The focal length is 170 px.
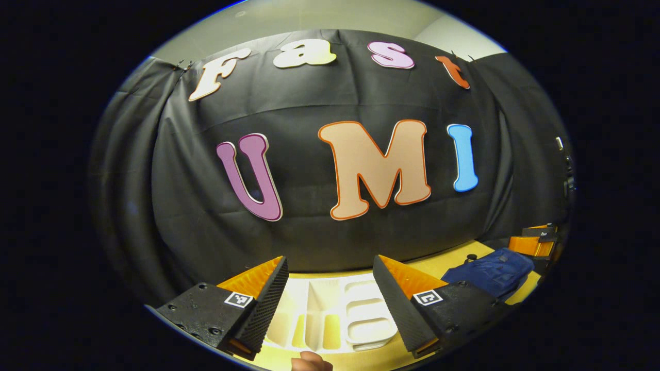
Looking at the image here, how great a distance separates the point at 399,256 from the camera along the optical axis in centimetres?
55.1

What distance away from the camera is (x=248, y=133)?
0.434 metres

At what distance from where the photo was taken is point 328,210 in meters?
0.482

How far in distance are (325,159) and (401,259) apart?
0.525 meters

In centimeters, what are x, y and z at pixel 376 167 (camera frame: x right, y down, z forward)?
(12.8, -6.5, 43.4)

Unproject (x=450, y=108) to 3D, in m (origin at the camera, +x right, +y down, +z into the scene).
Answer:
(0.453, -0.338, 0.420)

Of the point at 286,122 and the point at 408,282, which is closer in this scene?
the point at 408,282

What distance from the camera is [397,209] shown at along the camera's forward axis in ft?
1.578

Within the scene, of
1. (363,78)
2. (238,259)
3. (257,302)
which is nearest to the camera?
(257,302)

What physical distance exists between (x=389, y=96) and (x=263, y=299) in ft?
1.862

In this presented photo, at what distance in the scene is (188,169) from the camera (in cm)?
44.9

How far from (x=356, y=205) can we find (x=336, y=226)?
0.100 meters

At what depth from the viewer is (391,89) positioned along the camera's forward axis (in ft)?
1.334

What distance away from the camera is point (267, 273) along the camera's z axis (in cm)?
10.5

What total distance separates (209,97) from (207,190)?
408 millimetres

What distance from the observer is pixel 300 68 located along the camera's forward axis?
1.334ft

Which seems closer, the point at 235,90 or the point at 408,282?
the point at 408,282
